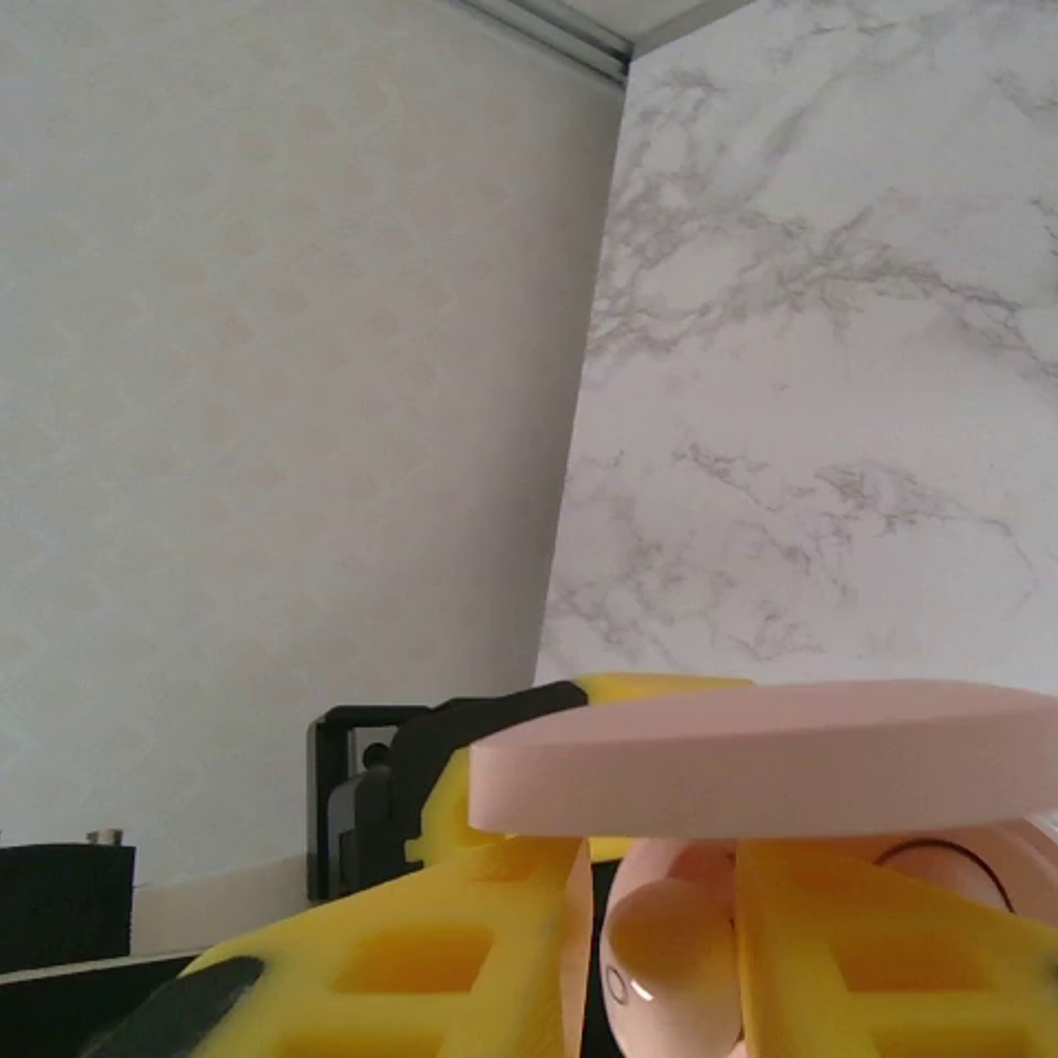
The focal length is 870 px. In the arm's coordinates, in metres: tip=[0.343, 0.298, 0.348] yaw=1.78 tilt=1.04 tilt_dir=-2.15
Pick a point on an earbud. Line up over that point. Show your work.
Earbud: pixel (668, 937)
Going straight down, the gripper lands at: (734, 857)
Error right in the picture ~ -0.008 m
Error up in the picture ~ -0.010 m
Picture right, in the arm's axes = (cos(yaw), sin(yaw)) = (cos(1.78), sin(1.78)) = (-0.208, 0.978)
Picture up, in the arm's axes = (-sin(yaw), cos(yaw)) = (-0.978, -0.208)
Move = error right * picture right + error up * picture up = -0.008 * (-0.208, 0.978) + (-0.010) * (-0.978, -0.208) = (0.011, -0.006) m
Goal = tip + move = (0.343, 0.298) + (0.011, -0.006) = (0.354, 0.292) m
Distance to move = sqrt(0.011**2 + (-0.006)**2) = 0.013 m
Lined up before moving (within 0.02 m)? 0.013 < 0.02, so yes
